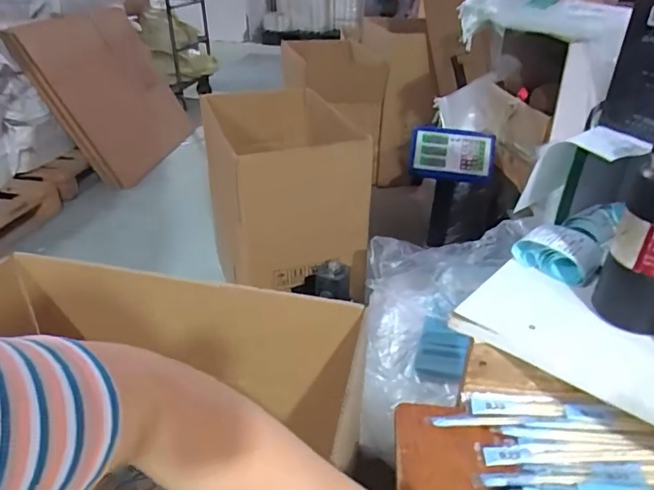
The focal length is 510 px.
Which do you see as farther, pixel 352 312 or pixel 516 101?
pixel 516 101

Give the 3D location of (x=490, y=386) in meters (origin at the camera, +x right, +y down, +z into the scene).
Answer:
(0.188, 0.163, 0.581)

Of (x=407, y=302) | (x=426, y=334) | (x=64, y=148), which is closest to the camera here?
(x=426, y=334)

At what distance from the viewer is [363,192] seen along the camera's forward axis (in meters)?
1.368

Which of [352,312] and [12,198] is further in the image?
[12,198]

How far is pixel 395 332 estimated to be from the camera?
0.956 m

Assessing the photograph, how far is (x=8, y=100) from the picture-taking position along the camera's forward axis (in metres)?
2.053

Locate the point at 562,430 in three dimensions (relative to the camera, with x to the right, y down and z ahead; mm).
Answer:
(256, 201, 550)

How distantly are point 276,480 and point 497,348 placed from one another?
12.07 inches

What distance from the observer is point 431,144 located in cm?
146.4

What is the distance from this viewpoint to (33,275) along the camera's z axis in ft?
2.458

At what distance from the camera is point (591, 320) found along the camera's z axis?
0.561 m

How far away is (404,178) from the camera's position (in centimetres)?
226.2

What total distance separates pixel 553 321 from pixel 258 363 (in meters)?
0.392

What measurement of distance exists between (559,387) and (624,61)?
1.232 feet

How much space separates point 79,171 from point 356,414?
1.938 meters

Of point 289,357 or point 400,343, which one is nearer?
point 289,357

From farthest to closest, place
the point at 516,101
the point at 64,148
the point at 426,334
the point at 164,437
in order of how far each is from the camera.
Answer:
1. the point at 64,148
2. the point at 516,101
3. the point at 426,334
4. the point at 164,437

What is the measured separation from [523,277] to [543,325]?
8.2 centimetres

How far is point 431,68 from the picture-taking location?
206.8cm

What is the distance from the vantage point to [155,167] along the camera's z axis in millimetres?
2451

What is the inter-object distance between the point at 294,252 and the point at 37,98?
1413 millimetres

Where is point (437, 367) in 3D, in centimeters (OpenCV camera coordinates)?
(18.6, 20.6, 85.2)
